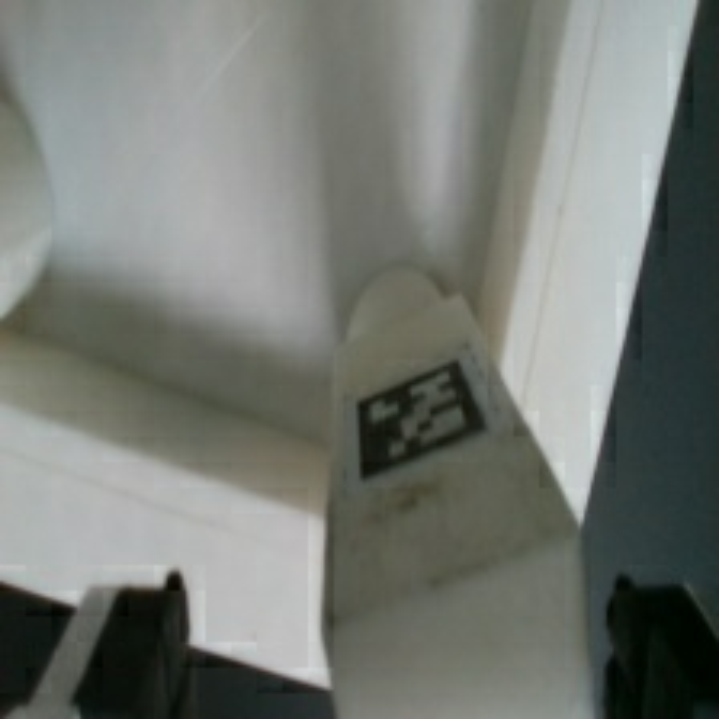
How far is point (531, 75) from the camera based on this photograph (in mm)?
125

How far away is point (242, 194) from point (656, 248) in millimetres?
117

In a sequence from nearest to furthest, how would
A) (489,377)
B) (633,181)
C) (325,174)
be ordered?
(489,377) < (633,181) < (325,174)

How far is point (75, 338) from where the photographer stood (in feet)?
0.458

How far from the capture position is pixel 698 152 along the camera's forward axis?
143 millimetres

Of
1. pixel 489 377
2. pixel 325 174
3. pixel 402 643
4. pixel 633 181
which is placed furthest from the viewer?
pixel 325 174

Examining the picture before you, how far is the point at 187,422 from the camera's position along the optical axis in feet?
0.441

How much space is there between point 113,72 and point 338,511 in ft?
0.321

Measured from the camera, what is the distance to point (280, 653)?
13.0 centimetres

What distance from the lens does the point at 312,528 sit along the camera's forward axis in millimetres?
125

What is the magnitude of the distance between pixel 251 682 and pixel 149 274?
7.9cm

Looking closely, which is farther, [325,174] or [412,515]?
[325,174]

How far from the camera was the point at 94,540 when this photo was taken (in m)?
0.124

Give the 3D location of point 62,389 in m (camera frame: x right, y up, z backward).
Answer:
(-0.076, -0.005, -0.128)

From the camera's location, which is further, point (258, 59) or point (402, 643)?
point (258, 59)

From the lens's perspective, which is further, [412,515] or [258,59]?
[258,59]

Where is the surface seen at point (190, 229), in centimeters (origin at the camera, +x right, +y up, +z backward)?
(-4.7, 1.9, -13.6)

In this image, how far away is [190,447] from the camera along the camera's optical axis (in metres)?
0.127

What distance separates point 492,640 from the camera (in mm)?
58

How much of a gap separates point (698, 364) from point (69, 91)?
181 mm

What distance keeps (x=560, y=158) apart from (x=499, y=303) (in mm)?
24

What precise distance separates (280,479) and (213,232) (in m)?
0.042

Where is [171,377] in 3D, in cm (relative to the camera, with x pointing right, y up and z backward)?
(-5.4, -0.4, -14.2)
